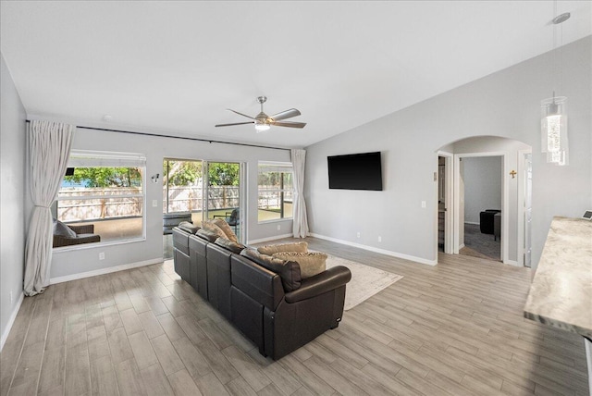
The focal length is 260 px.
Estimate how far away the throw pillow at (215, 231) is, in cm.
393.8
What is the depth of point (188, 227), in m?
4.043
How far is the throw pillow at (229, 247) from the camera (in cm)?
297.9
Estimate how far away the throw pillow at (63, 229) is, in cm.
427.0
